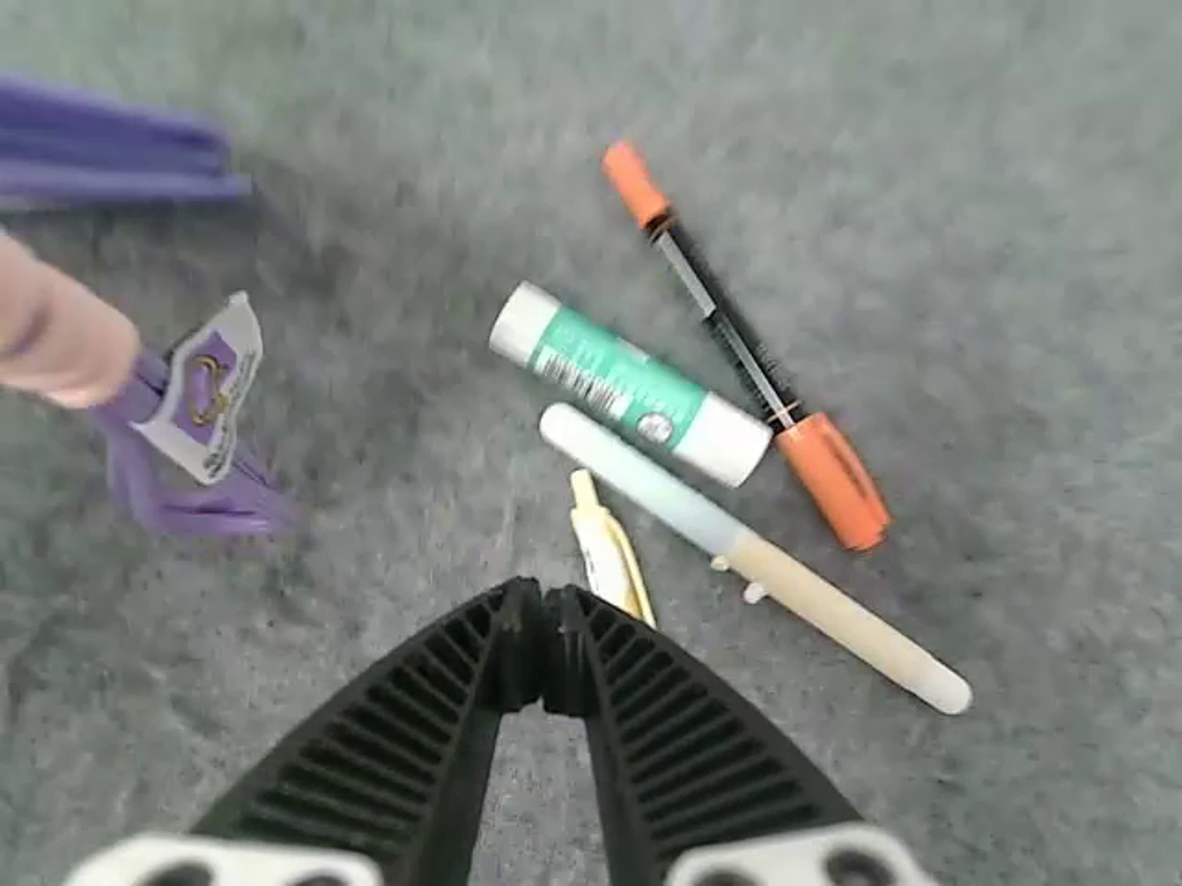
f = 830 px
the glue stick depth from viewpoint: 226mm
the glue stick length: 82mm
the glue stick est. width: 21mm
